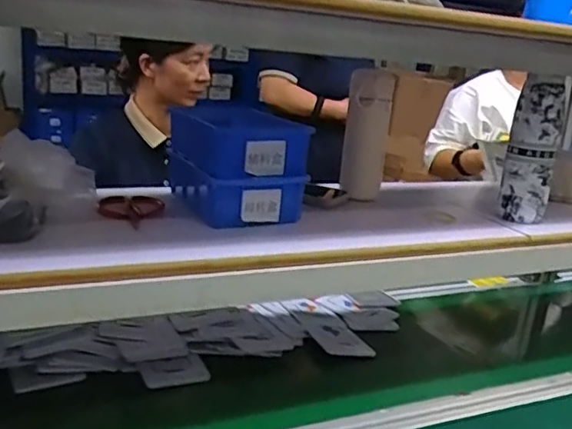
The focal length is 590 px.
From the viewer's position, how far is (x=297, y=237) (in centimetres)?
76.2

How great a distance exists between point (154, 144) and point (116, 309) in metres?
0.75

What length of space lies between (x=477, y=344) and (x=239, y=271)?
1.08 metres

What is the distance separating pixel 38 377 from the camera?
74.0 cm

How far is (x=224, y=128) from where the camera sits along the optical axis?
750mm

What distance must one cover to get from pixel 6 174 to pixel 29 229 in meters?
0.07

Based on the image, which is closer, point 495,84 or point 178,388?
point 178,388

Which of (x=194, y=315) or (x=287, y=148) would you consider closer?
(x=287, y=148)

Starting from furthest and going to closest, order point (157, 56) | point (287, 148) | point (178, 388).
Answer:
1. point (157, 56)
2. point (178, 388)
3. point (287, 148)

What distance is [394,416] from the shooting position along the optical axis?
29.56 inches

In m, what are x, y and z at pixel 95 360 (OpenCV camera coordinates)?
(-0.253, 0.193, 0.783)

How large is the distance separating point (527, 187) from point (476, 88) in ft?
2.54

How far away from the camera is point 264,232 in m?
0.74

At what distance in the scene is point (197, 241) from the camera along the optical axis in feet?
2.32

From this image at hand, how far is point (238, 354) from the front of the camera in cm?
84.1

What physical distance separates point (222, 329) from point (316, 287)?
24.2cm

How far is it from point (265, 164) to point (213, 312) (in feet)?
0.99

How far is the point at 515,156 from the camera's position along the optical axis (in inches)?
32.06

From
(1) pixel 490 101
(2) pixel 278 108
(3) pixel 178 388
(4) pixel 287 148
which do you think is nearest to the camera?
(4) pixel 287 148

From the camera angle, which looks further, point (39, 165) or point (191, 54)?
point (191, 54)

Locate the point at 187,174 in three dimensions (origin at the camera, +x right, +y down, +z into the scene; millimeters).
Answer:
(-129, -52, 777)

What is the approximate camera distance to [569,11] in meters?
1.00

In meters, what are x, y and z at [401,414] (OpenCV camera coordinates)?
(0.148, 0.256, 0.757)
